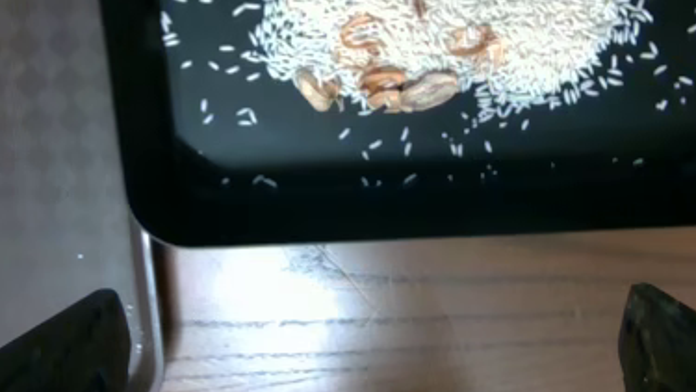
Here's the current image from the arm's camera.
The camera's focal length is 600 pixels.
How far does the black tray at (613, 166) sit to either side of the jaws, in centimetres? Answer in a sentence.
My estimate is 11.7 cm right.

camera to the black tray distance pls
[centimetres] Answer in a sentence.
The camera is 28.2 cm from the black tray.

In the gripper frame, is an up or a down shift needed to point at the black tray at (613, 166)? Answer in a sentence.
It's down in the gripper's frame.

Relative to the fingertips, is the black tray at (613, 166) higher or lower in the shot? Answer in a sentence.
In the shot, the black tray at (613, 166) appears higher than the fingertips.

